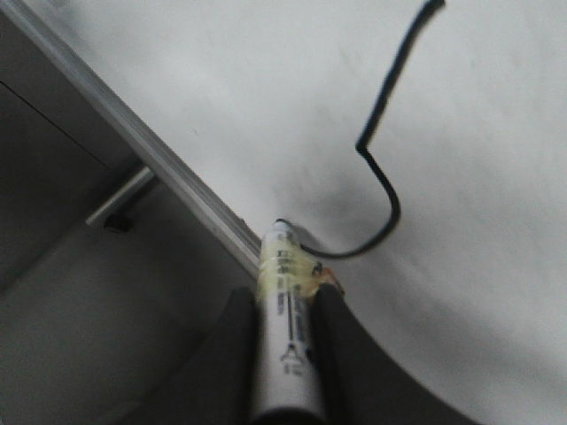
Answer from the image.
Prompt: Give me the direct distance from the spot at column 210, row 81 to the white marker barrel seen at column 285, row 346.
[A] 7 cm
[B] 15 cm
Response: [B]

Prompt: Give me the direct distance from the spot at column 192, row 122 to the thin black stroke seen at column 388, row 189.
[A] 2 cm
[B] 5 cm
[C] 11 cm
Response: [C]

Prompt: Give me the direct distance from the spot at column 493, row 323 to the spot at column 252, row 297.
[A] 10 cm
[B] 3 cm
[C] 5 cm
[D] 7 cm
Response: [A]

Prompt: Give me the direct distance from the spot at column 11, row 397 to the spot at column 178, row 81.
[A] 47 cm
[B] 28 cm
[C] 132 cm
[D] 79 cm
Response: [C]

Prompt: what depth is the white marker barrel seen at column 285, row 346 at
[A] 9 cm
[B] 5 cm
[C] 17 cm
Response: [A]

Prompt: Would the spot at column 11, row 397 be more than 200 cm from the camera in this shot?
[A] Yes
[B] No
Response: [B]

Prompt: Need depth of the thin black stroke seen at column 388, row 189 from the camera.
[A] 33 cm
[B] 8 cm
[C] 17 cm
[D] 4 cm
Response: [C]

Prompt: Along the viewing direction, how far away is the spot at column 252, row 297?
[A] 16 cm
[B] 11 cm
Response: [B]

